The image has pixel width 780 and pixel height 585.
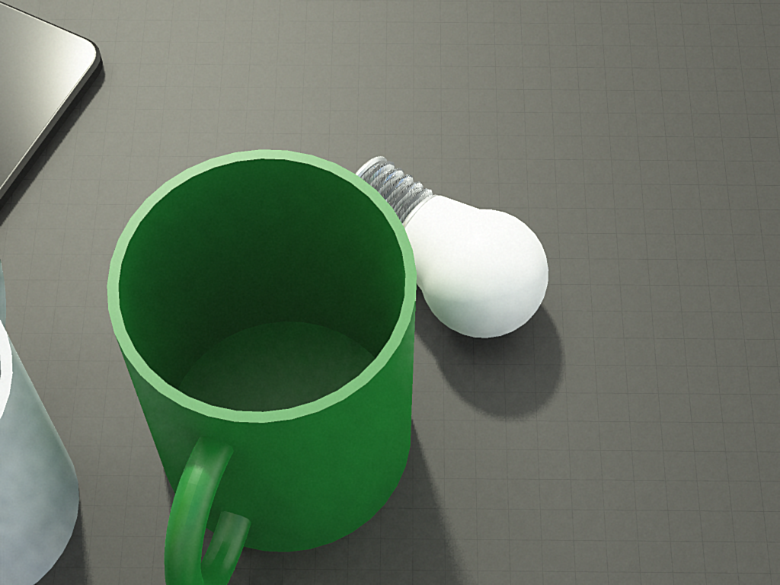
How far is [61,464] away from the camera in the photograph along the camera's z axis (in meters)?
0.462

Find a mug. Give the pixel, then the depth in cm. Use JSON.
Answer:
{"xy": [263, 332], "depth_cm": 51.2}

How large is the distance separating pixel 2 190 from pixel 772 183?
0.904ft

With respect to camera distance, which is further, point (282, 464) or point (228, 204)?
point (228, 204)

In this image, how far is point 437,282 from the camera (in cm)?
48.9

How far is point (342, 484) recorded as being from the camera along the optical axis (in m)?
0.442

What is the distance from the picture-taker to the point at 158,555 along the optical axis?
480mm

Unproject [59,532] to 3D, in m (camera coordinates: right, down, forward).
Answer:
(-0.103, 0.075, 0.471)

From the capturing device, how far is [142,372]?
1.288 feet

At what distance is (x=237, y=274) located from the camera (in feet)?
1.570

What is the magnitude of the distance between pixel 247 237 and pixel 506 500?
0.120 m

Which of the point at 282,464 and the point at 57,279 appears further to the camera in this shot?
the point at 57,279

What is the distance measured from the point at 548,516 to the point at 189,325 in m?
0.131

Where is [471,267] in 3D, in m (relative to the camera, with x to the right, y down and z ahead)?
(0.026, -0.008, 0.482)

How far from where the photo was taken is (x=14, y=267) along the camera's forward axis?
528mm

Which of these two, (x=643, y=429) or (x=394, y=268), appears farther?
(x=643, y=429)

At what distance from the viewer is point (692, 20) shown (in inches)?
22.78

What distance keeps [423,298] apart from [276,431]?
0.462ft
